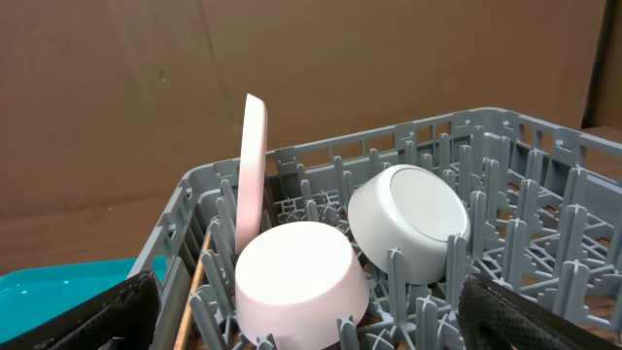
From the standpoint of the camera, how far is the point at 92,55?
0.536 metres

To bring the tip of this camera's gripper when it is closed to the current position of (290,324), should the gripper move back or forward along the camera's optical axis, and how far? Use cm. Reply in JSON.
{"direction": "forward", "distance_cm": 12.2}

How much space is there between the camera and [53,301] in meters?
0.396

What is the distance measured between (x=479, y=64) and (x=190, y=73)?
0.495 metres

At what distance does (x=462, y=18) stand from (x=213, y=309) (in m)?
0.551

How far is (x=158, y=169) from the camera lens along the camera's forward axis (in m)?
0.626

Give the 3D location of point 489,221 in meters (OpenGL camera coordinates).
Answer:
(0.215, -0.056, -0.372)

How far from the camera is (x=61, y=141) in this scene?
0.605m

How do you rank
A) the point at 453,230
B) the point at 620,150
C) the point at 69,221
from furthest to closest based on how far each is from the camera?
the point at 69,221, the point at 620,150, the point at 453,230

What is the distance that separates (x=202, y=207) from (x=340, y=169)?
207mm

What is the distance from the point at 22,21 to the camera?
0.515m

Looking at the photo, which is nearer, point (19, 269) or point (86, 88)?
point (19, 269)

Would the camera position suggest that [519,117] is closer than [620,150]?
No

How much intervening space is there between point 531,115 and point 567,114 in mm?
64

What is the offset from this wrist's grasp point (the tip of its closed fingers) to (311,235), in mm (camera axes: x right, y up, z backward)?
(3, -20, -182)

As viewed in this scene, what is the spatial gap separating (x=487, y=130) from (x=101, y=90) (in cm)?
65.4

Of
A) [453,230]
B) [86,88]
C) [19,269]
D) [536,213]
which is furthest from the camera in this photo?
[86,88]

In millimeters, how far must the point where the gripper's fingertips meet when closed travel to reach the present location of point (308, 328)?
141

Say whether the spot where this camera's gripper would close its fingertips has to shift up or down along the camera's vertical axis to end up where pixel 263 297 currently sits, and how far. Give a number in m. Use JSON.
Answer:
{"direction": "down", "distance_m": 0.054}

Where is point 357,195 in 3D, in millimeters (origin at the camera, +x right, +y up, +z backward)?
(48, -22, -312)

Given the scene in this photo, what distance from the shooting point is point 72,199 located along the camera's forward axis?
0.662m

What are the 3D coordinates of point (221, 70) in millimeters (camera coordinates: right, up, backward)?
(-150, 178, -544)

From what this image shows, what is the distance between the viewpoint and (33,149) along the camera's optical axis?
614 mm

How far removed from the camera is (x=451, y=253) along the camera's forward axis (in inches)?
9.88

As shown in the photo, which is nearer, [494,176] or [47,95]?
[494,176]

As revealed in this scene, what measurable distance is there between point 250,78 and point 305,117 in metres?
0.118

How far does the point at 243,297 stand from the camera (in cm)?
23.5
